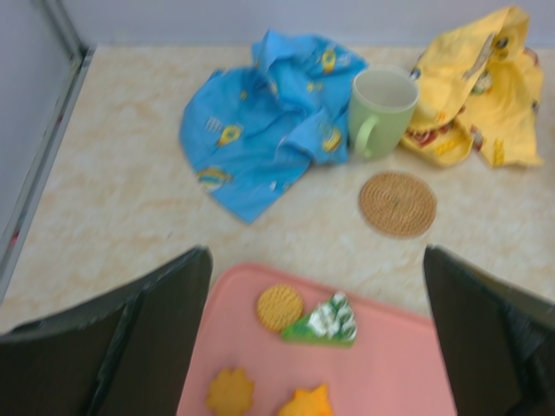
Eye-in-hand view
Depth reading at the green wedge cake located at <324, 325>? 348 mm
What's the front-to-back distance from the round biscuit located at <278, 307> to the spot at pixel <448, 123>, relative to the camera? 128 mm
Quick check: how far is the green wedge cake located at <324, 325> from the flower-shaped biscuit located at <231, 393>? 102 mm
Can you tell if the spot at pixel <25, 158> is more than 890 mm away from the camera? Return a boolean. false
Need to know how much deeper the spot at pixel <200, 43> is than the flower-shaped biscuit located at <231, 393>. 343 mm
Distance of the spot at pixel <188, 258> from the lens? 131 mm
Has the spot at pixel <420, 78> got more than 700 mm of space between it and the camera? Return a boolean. false
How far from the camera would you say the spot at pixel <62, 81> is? 663 mm
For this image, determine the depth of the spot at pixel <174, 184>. 492 mm
